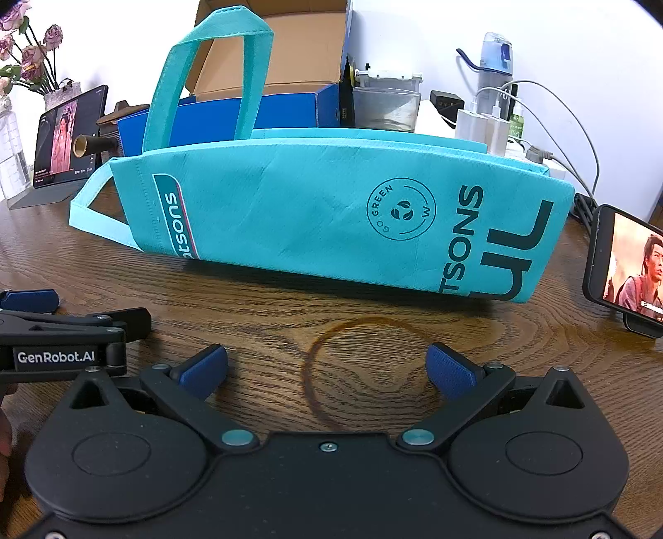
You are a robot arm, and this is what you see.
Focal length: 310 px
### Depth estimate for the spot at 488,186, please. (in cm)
10.5

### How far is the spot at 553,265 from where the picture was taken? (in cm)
22.0

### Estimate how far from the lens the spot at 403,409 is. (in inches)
5.2

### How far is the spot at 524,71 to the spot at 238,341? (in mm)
682

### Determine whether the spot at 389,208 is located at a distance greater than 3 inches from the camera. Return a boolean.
True

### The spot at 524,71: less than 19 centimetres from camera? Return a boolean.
False

